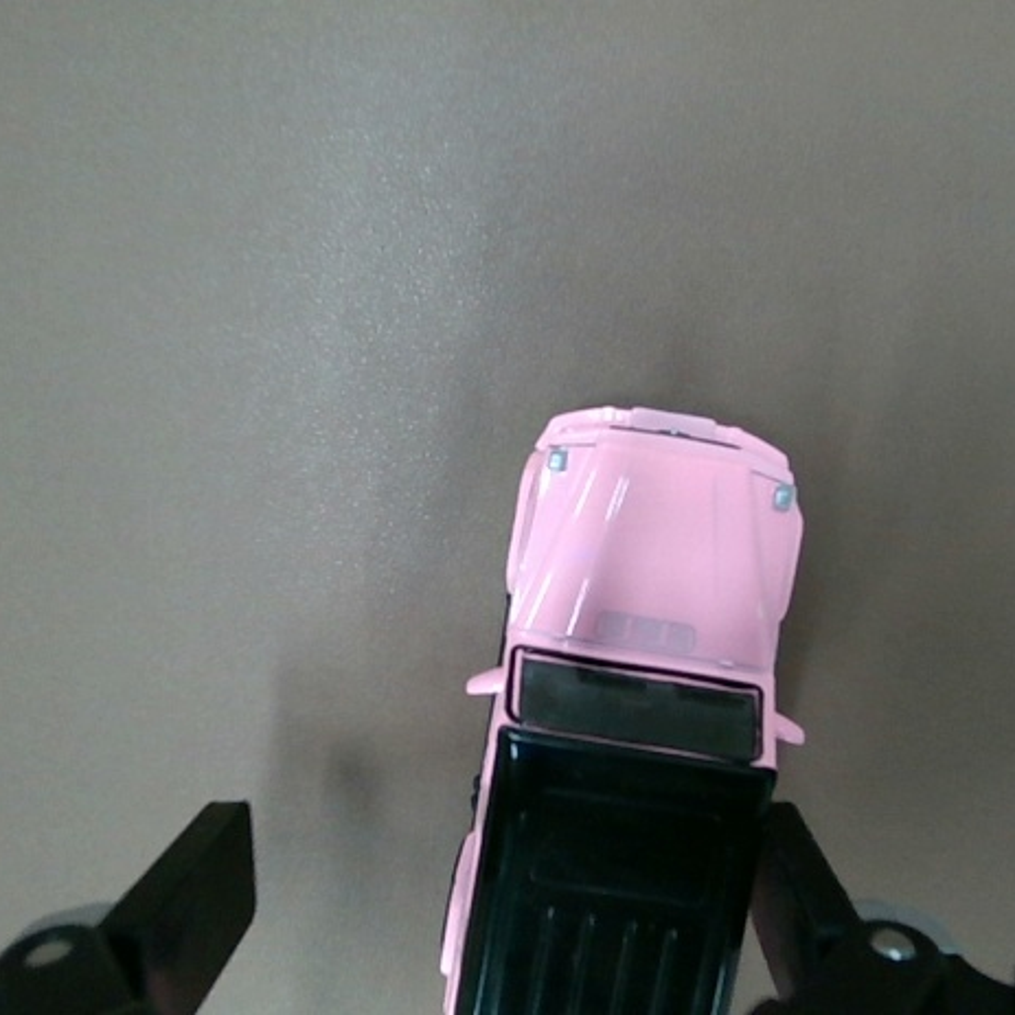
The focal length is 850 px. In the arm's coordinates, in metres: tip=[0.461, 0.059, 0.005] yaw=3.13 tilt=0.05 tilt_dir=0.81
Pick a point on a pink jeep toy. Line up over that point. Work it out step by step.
Pink jeep toy: pixel (649, 621)
Going straight down, the gripper lands at: (503, 819)
Error right in the image ≈ 0.027 m
Error up in the image ≈ 0.043 m
Image right, in the arm's axes = (cos(yaw), sin(yaw)) = (cos(3.13), sin(3.13)) = (-1.000, 0.012)
Image up, in the arm's axes = (-sin(yaw), cos(yaw)) = (-0.012, -1.000)
Move = error right × image right + error up × image up = 0.027 × (-1.000, 0.012) + 0.043 × (-0.012, -1.000) = (-0.028, -0.043) m
Goal = tip + move = (0.461, 0.059) + (-0.028, -0.043) = (0.433, 0.016) m
Distance to move = √((-0.028)² + (-0.043)²) = 0.051 m
Lined up before the move (within 0.02 m)? 0.051 ≥ 0.02, so no
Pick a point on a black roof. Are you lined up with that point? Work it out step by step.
Black roof: pixel (612, 884)
Going straight down, the gripper lands at: (503, 819)
Error right in the image ≈ 0.021 m
Error up in the image ≈ 0.008 m, after correcting for the viewing angle (in raw pixels, the point is below the landing spot)
Image right, in the arm's axes = (cos(yaw), sin(yaw)) = (cos(3.13), sin(3.13)) = (-1.000, 0.012)
Image up, in the arm's axes = (-sin(yaw), cos(yaw)) = (-0.012, -1.000)
Move = error right × image right + error up × image up = 0.021 × (-1.000, 0.012) + 0.008 × (-0.012, -1.000) = (-0.021, -0.008) m
Goal = tip + move = (0.461, 0.059) + (-0.021, -0.008) = (0.440, 0.051) m
Distance to move = √((-0.021)² + (-0.008)²) = 0.022 m
Lined up (within 0.02 m)? 0.022 ≥ 0.02, so no
